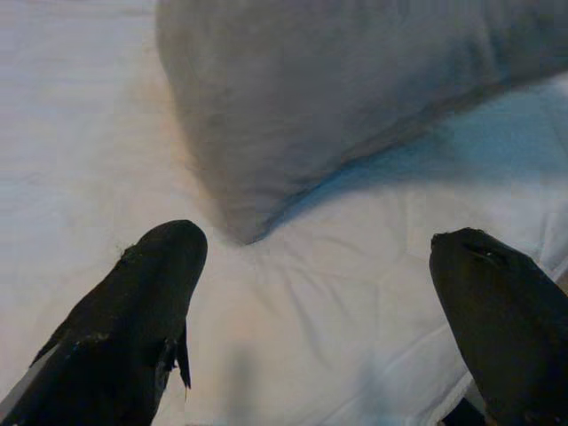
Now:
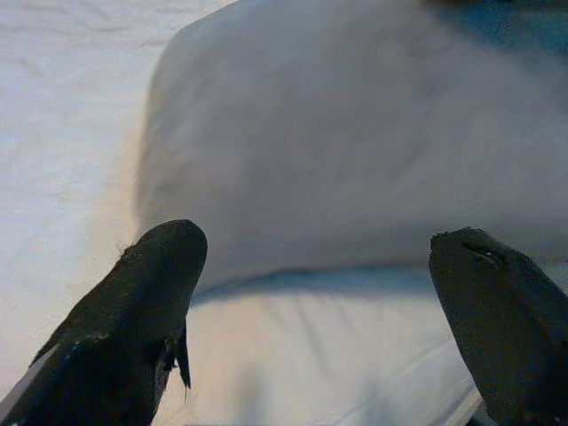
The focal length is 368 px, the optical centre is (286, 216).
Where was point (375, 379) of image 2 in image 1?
[371, 366]
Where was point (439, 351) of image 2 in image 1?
[437, 334]
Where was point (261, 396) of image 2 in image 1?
[252, 387]
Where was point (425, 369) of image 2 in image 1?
[422, 354]
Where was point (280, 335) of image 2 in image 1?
[271, 321]
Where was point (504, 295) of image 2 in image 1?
on the gripper
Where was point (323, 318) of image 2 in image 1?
[317, 303]
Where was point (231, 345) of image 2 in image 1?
[218, 333]
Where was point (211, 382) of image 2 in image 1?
[198, 374]
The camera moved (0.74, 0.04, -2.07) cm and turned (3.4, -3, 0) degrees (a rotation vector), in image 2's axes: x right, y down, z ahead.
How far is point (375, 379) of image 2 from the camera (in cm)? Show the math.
In image 1: (371, 366)
Lens distortion: small
Corrected for the turn = (371, 366) rotated by (-3.4, 3, 0) degrees = (394, 394)
Shift in x = 394 − 375 = 19 px
Pixels from centre = 394 − 286 = 108 px
Depth = (focal length × move right − pixels from centre × move ahead) / shift = (368 × 0.74 − 108 × (-2.07)) / 19 = (272.32 − (-223.56)) / 19 = 495.88 / 19 = 26.1 cm
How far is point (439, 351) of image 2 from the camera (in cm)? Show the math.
In image 1: (437, 334)
Lens distortion: small
Corrected for the turn = (437, 334) rotated by (-3.4, 3, 0) degrees = (464, 362)
Shift in x = 464 − 439 = 25 px
Pixels from centre = 464 − 286 = 178 px
Depth = (focal length × move right − pixels from centre × move ahead) / shift = (368 × 0.74 − 178 × (-2.07)) / 25 = (272.32 − (-368.46)) / 25 = 640.78 / 25 = 25.6 cm
